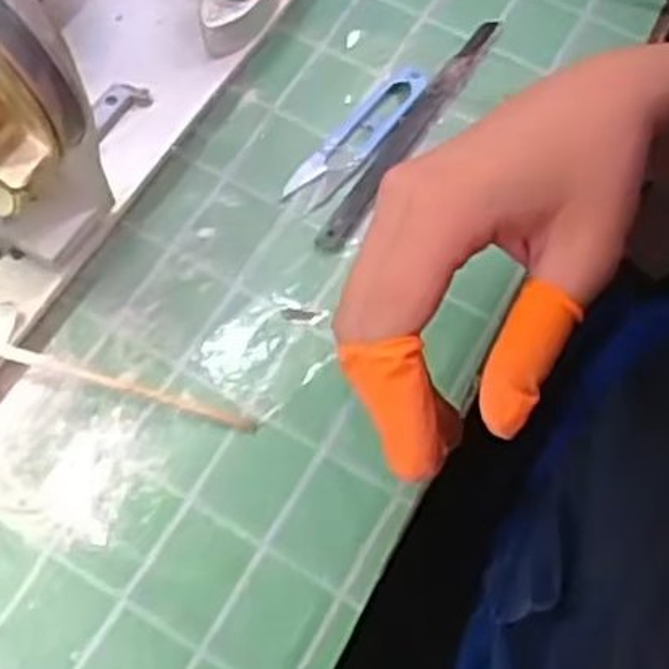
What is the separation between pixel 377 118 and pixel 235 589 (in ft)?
0.79

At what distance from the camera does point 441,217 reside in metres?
0.32

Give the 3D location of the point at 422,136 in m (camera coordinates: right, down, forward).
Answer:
(0.046, -0.103, 0.513)

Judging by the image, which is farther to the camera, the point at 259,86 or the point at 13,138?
the point at 259,86

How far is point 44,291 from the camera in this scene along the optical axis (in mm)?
460

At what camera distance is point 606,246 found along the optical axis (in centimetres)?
34.2

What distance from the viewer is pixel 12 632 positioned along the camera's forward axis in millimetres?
426

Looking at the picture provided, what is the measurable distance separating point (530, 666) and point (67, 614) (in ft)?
0.68

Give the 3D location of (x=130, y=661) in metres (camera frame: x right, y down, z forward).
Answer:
(-0.082, 0.130, 0.420)

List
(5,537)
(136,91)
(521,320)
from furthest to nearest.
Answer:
(136,91) → (5,537) → (521,320)

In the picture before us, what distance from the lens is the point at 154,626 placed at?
0.42 metres

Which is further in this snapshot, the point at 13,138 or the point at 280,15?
the point at 280,15

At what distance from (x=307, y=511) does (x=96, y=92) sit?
0.23 m

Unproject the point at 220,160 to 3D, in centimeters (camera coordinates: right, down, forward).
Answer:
(-5.9, -9.0, 50.8)

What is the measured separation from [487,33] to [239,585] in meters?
0.31

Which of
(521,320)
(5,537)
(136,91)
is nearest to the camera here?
(521,320)

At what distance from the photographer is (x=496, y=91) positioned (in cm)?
52.2

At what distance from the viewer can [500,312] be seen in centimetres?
47.0

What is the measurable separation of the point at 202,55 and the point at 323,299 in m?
0.14

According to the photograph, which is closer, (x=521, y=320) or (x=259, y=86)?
(x=521, y=320)

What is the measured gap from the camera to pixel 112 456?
45.3cm

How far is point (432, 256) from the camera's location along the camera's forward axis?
0.33 metres

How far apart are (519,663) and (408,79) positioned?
0.29m
